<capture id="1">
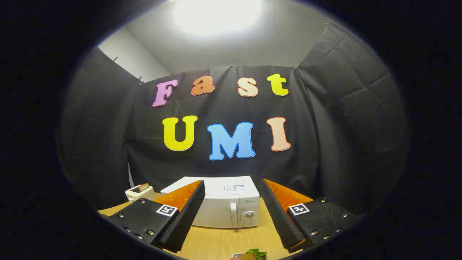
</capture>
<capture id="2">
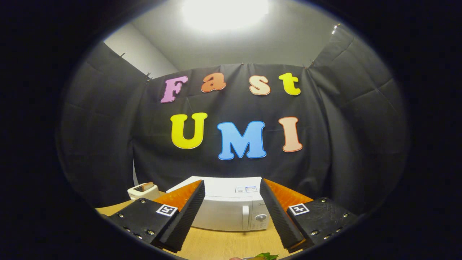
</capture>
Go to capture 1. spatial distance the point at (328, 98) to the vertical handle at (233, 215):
1023 mm.
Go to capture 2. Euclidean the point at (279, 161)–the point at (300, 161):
171 mm.
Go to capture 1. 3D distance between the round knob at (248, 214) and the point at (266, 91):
1029 mm.
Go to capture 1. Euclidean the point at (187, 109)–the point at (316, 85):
1141 mm.
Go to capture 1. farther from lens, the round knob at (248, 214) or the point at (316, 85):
The point at (316, 85).
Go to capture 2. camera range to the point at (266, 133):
824 mm.
